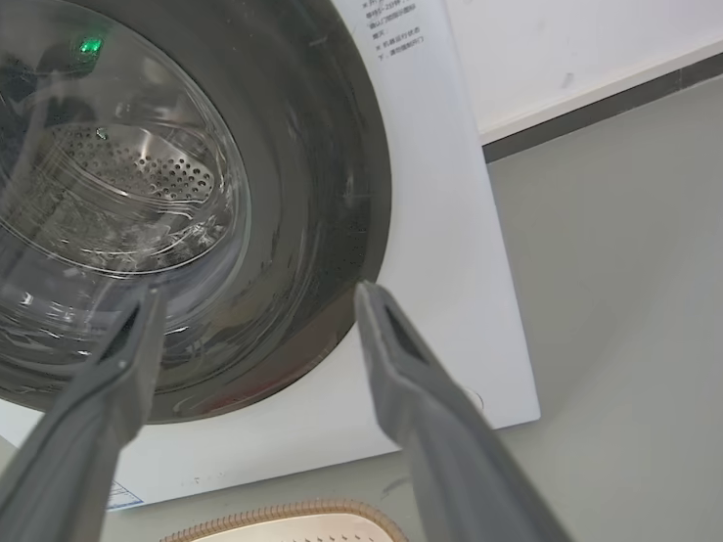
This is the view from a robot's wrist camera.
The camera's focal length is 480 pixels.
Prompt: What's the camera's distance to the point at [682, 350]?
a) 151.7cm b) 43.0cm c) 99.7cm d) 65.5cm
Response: d

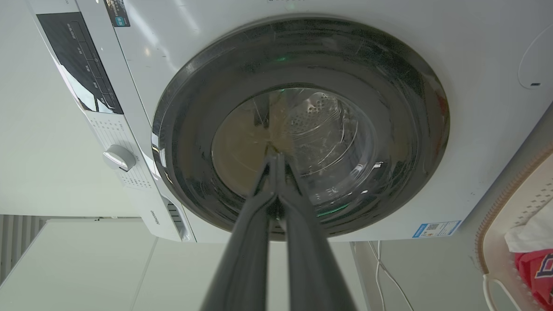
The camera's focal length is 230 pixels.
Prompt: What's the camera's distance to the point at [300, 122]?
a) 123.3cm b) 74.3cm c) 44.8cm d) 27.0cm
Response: c

